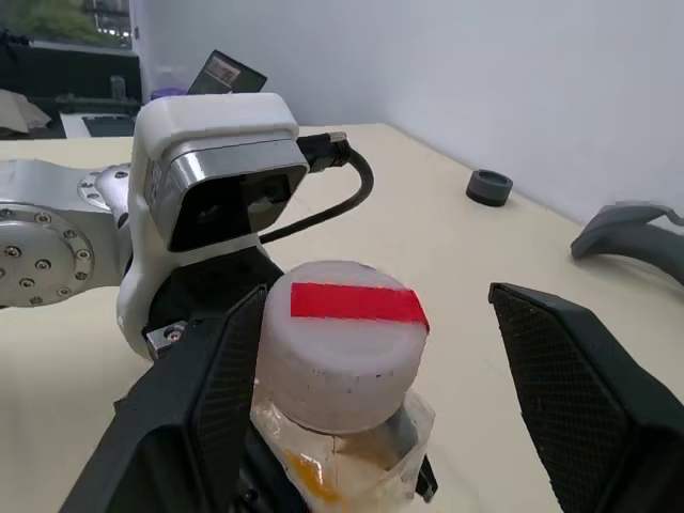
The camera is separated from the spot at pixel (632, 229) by 503mm.
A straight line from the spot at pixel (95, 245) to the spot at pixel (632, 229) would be 562mm long.
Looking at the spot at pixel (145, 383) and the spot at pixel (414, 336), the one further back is the spot at pixel (414, 336).
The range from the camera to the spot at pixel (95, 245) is 194mm.
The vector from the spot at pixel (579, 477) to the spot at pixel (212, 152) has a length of 110mm.
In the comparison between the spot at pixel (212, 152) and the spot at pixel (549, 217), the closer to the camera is the spot at pixel (212, 152).
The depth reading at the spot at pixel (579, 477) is 68mm.
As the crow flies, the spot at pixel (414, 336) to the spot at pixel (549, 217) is 629mm.
